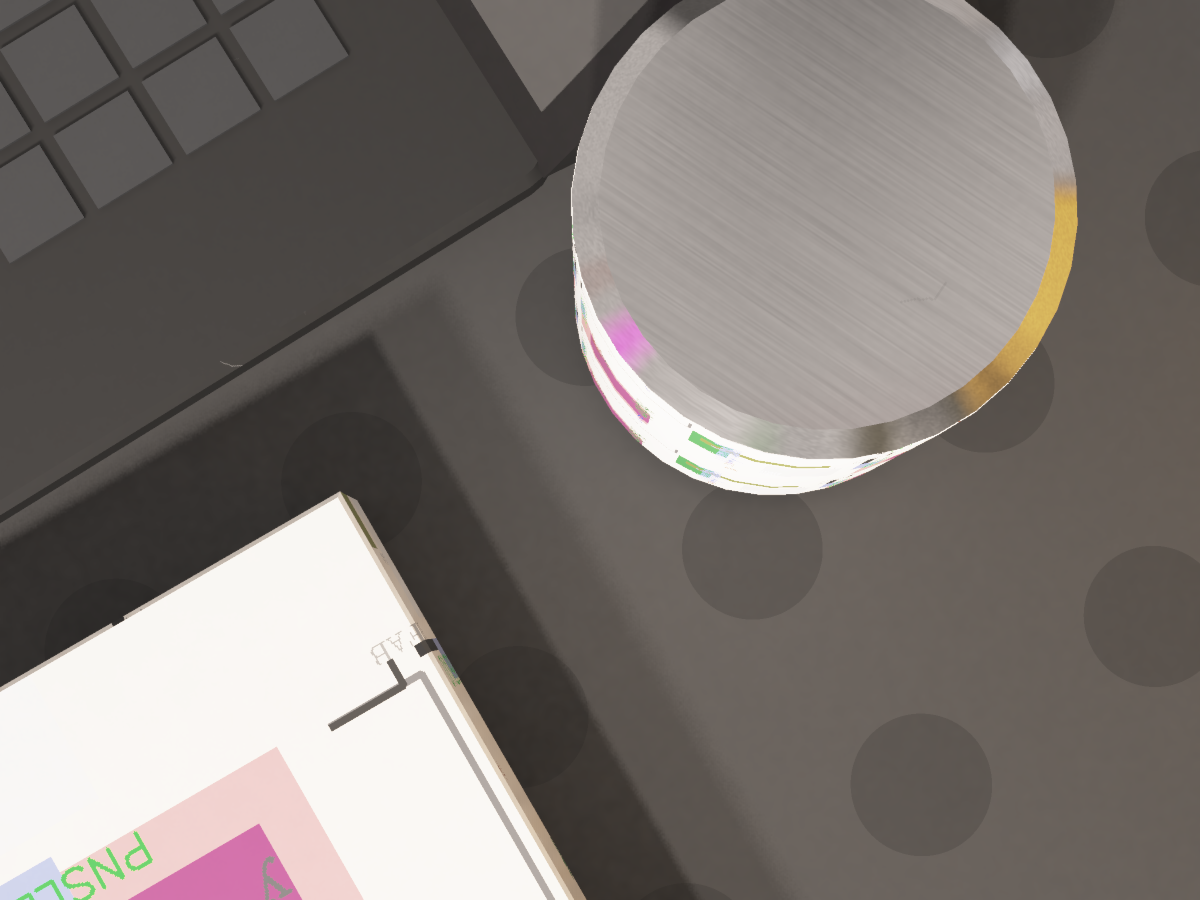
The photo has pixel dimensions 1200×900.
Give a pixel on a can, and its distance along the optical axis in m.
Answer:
(815, 233), 0.356 m

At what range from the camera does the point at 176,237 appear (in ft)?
1.491

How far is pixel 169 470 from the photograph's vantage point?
46.4cm

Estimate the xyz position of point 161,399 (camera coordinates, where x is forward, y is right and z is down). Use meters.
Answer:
(0.452, -0.080, -0.009)

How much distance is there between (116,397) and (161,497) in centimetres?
2.2

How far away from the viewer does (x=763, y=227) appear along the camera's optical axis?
1.169ft

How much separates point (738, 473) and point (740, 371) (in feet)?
0.194

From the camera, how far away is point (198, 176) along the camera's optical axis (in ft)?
1.494

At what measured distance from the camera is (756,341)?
35.5 centimetres

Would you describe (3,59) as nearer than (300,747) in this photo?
No

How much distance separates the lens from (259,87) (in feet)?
1.498

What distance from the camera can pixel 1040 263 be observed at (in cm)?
35.6

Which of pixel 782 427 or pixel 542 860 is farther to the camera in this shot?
pixel 542 860

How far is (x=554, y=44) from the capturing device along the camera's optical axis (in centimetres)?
43.7

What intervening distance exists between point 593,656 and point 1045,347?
4.06 inches

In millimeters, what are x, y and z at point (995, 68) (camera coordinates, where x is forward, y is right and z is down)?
(358, 57, -55)

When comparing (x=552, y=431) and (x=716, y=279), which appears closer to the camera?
(x=716, y=279)

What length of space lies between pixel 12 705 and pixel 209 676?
1.35 inches
